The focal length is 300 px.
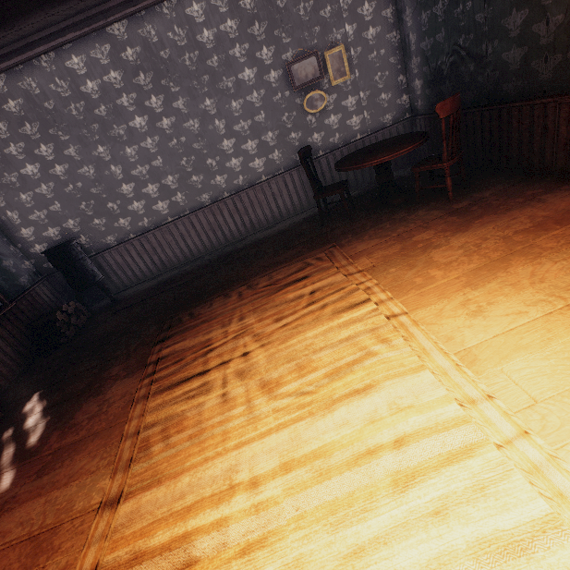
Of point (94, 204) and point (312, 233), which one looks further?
point (94, 204)

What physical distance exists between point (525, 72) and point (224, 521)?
17.1ft

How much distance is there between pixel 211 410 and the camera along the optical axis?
2.33m

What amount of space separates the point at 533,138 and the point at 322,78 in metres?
3.39

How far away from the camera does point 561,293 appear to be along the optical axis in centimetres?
208

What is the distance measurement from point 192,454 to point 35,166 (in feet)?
18.5

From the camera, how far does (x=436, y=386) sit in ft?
5.88

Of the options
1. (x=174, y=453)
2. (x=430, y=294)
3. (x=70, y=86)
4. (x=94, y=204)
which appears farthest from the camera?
(x=94, y=204)

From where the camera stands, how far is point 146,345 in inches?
147

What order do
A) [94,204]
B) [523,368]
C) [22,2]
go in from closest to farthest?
[523,368], [22,2], [94,204]

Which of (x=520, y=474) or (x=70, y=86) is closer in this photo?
(x=520, y=474)

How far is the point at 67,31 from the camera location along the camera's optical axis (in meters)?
4.39

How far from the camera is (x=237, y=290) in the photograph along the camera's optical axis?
4007 mm

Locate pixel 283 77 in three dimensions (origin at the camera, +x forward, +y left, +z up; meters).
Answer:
(5.12, 0.03, 3.58)

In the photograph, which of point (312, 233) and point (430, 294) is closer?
point (430, 294)

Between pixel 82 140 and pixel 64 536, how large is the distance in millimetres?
5456

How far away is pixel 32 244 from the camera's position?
219 inches

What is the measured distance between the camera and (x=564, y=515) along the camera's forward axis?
3.77ft

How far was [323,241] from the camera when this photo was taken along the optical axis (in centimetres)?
443

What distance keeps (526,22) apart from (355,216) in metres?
2.78

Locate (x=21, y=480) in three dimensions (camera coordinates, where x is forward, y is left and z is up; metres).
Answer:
(2.53, 2.24, -1.67)

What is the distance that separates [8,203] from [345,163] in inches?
228

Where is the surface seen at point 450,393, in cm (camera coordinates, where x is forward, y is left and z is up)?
(173, -98, -64)
